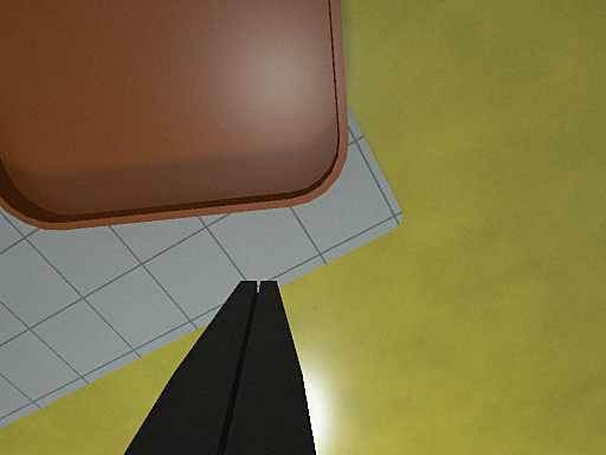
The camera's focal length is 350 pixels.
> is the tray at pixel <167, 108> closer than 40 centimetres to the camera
yes
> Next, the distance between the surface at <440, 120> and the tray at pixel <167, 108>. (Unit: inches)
5.4 inches
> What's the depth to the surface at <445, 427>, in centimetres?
25.9 centimetres
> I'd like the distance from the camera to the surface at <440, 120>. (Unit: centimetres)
17.6 centimetres
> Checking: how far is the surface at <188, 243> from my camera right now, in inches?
8.0 inches
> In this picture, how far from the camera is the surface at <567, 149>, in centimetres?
18.1 centimetres
